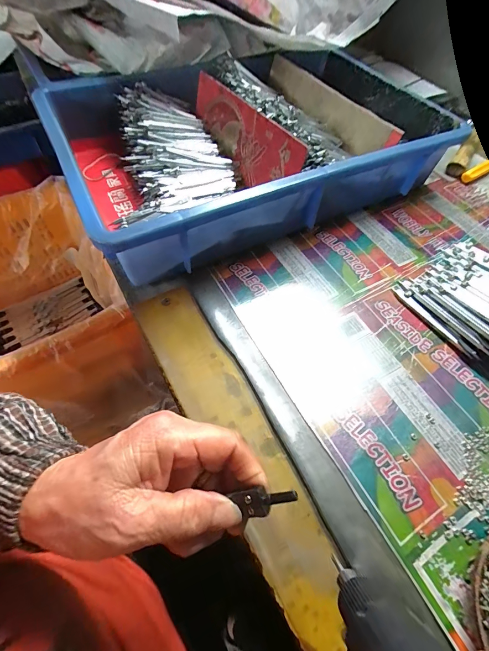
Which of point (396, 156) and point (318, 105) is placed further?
point (318, 105)

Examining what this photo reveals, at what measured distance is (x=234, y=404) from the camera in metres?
0.252

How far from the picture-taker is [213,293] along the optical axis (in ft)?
1.011

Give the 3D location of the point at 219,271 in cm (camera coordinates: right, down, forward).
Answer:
(-2.6, -5.7, 32.6)

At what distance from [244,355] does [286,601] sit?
165 millimetres

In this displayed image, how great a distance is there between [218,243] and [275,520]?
24.1 cm

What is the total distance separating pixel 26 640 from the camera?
177 mm

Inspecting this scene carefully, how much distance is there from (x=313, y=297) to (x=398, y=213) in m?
0.182

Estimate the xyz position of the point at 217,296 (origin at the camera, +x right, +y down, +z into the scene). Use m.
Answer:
(-0.027, -0.029, 0.307)

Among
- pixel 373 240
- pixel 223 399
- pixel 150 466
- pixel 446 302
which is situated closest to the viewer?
pixel 150 466

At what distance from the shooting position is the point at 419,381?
27.0cm

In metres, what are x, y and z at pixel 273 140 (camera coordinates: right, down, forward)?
(0.031, -0.199, 0.336)

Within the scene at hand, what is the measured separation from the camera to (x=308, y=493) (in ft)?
0.711

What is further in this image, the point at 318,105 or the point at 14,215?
the point at 14,215

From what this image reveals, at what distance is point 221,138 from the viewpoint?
0.414 m

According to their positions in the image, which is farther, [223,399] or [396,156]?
[396,156]

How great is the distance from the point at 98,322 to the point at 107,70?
32.7 centimetres

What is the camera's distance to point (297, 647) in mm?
530

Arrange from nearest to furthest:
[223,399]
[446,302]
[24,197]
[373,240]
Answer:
[223,399], [446,302], [373,240], [24,197]

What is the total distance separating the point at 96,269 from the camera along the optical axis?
54.1cm

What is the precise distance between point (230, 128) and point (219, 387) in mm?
331

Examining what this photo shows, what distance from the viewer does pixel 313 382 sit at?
26.6 cm

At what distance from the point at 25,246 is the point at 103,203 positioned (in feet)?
0.987
